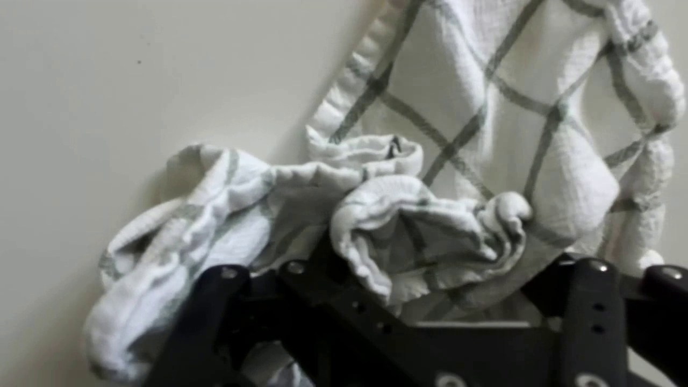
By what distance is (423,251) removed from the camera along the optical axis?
5.21 inches

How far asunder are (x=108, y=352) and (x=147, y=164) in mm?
73

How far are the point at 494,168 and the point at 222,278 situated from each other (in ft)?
0.312

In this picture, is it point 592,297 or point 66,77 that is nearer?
point 592,297

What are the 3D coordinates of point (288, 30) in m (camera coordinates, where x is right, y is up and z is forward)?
(-0.020, 0.058, 0.139)

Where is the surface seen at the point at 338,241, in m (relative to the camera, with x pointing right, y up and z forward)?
(-0.002, -0.014, 0.121)

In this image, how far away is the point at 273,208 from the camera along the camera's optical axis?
13.6 cm

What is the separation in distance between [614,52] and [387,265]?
0.106 metres

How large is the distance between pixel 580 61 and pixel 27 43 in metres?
0.192

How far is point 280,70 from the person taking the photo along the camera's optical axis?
0.143 m

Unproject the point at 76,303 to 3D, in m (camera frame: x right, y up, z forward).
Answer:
(-0.117, -0.047, 0.172)

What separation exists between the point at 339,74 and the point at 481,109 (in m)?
0.051

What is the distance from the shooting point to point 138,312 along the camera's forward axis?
110 millimetres

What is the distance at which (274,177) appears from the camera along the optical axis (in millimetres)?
130

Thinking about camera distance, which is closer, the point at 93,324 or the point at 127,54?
the point at 93,324

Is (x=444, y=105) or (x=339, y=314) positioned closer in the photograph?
(x=339, y=314)

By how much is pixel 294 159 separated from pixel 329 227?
0.032m

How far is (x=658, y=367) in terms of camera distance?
0.112 m

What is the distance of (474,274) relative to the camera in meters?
0.129

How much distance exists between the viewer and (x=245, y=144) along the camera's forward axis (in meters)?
0.151

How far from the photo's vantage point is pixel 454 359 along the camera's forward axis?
2.96 inches
